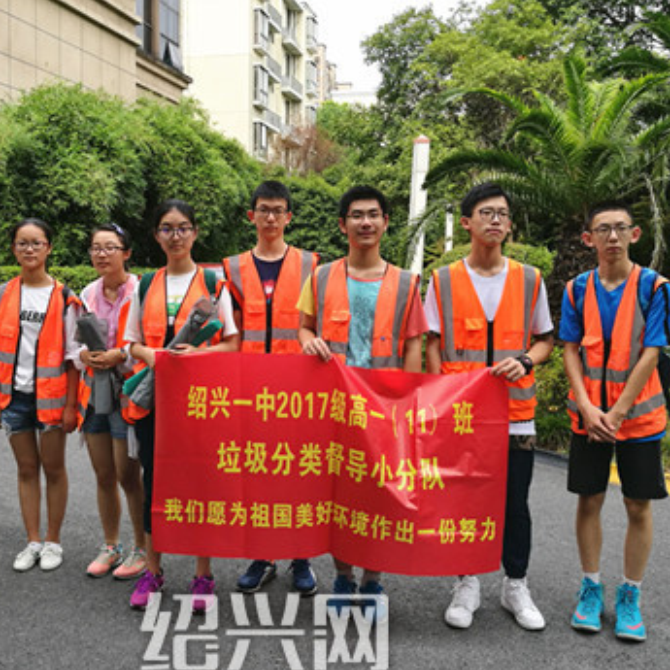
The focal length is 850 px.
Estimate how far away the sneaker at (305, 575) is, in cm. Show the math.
Opposite edges: (301, 559), (305, 597)
Actual size parallel to the image plane ≈ 17.1 cm
Size in the image = √((305 - 301)² + (597 - 559)²) = 38 px
Depth = focal length · actual size / size in the image = 850 · 17.1 / 38 = 382.5 cm
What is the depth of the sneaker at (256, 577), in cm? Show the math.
Opposite edges: (270, 561), (241, 593)
Actual size parallel to the image plane ≈ 19.3 cm
Size in the image = √((270 - 241)² + (593 - 561)²) = 43 px
Depth = focal length · actual size / size in the image = 850 · 19.3 / 43 = 381.5 cm
